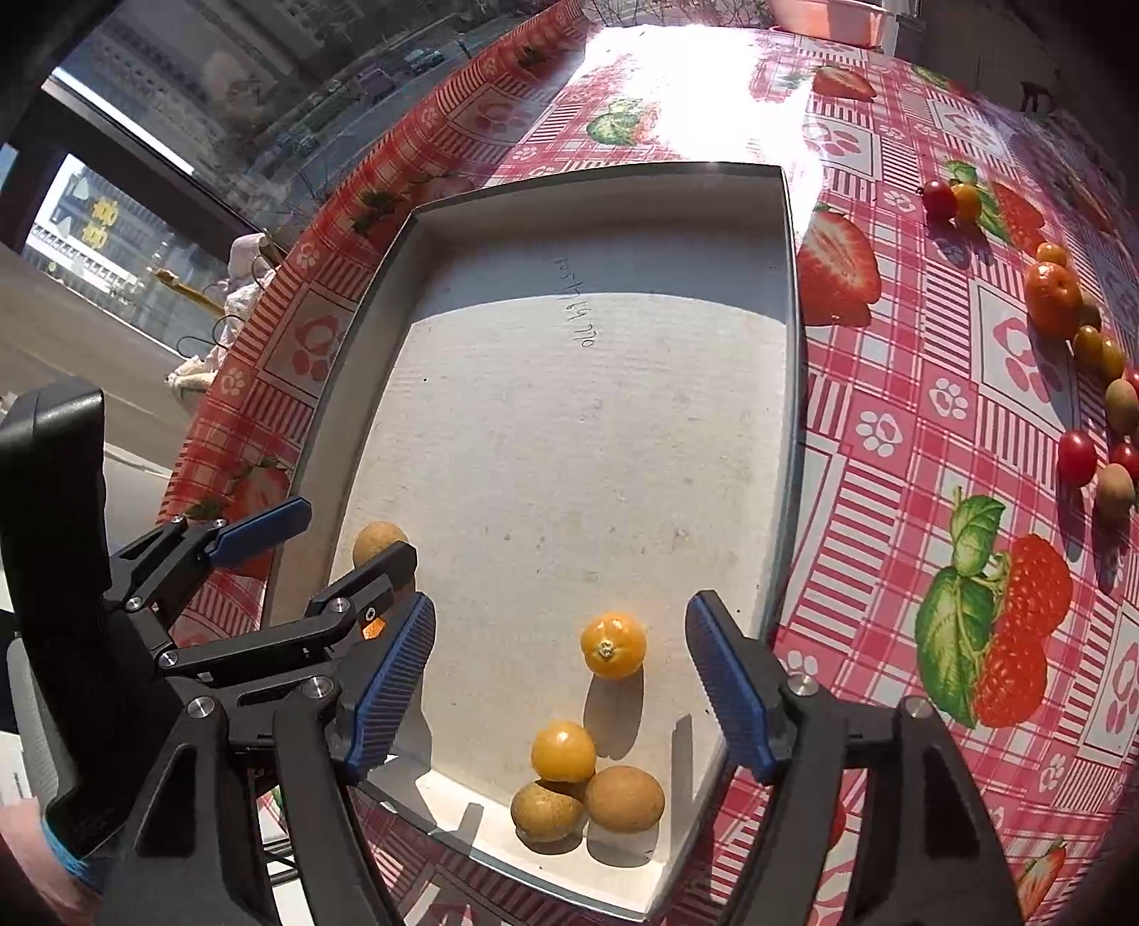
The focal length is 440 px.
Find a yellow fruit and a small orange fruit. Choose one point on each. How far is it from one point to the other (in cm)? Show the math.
Yellow fruit: pixel (562, 749), depth ≈ 12.6 cm
Small orange fruit: pixel (613, 644), depth ≈ 13.0 cm
Offset across the image ≈ 4.1 cm
Depth offset = 13.0 - 12.6 = 0.4 cm
Straight-line distance = sqrt(offset across the image^2 + depth offset^2) = sqrt(4.1^2 + 0.4^2) = 4.1 cm
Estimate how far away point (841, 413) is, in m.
0.14
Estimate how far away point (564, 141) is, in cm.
24.4
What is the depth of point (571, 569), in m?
0.16
